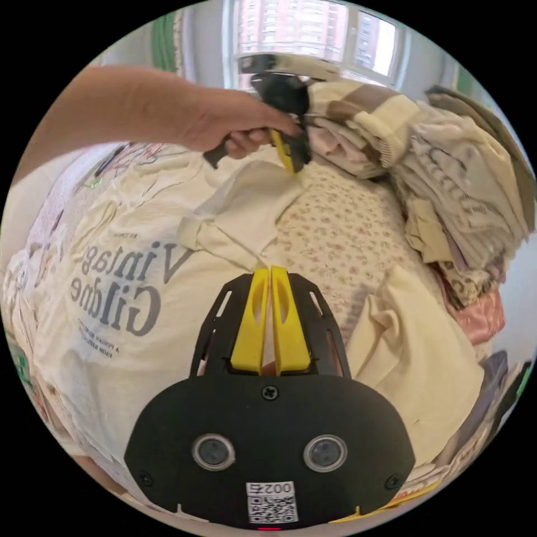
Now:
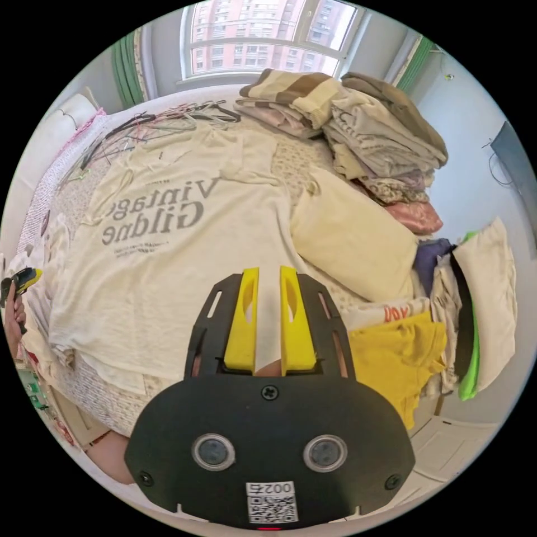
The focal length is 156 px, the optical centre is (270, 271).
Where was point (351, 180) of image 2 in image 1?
[428, 265]
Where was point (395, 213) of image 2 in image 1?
[469, 320]
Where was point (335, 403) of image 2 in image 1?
on the gripper
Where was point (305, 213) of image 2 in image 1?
hidden
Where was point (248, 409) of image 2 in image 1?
on the gripper
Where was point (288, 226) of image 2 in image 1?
hidden
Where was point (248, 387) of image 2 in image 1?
on the gripper
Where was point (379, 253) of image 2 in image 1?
out of view
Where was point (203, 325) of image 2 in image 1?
on the gripper
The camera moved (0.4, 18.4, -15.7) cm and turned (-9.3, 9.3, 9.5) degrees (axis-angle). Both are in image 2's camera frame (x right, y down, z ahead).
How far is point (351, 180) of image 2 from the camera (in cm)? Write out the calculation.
In image 1: (428, 265)
Lens distortion: too large to triangulate
Depth ≈ 40.1 cm
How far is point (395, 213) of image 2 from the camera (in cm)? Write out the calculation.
In image 1: (469, 320)
Lens distortion: too large to triangulate
Depth ≈ 36.2 cm
